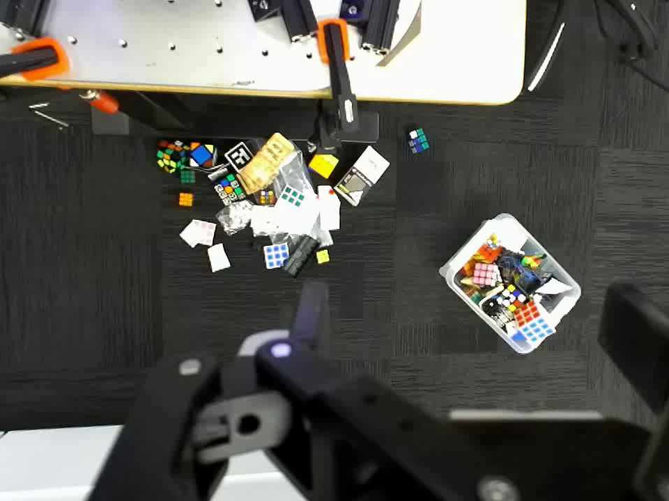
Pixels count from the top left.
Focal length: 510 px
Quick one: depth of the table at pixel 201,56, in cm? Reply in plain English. 67.9 cm, roughly.
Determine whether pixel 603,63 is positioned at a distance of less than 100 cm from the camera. no
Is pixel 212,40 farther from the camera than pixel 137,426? yes
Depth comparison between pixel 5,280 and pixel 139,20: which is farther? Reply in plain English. Pixel 5,280.
